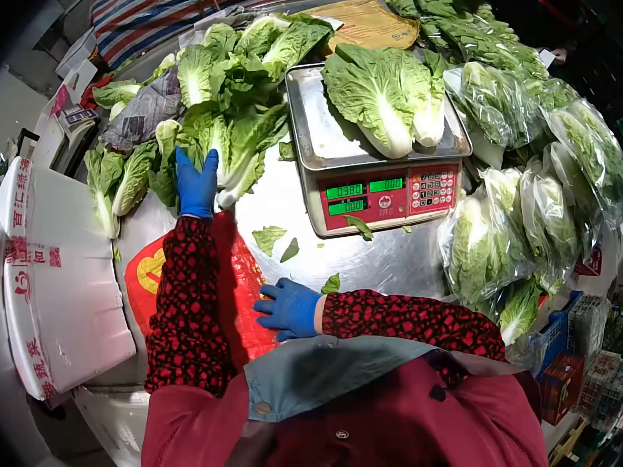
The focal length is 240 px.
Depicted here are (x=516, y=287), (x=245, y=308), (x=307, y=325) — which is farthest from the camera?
(x=516, y=287)

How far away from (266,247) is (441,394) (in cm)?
39.0

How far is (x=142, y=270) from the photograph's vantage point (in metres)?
0.440

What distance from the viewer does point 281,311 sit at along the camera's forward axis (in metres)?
0.392

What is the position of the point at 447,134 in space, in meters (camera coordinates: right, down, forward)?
(0.262, -0.198, 0.385)

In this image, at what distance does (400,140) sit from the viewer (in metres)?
0.323

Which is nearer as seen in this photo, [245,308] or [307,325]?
[307,325]

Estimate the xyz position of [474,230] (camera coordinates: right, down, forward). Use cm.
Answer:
(32.6, -1.1, 40.0)

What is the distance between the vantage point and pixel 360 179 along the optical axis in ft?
1.316

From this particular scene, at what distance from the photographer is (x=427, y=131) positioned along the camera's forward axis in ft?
1.113

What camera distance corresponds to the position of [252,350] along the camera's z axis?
0.434 m

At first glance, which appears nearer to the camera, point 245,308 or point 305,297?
point 305,297

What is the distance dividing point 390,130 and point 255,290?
1.237 feet

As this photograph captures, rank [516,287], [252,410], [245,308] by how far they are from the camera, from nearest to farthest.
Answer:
[252,410] → [245,308] → [516,287]

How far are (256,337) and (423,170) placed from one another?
1.510 ft

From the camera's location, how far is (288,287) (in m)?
0.413

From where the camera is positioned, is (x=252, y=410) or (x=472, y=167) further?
(x=472, y=167)

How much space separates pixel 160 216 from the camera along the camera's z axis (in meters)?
0.479

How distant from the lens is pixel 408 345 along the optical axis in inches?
8.49

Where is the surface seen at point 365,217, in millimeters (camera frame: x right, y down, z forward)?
(102, -32, 444)

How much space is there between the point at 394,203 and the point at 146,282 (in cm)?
55.8

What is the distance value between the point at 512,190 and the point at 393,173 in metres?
0.277

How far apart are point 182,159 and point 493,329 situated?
52.1 cm
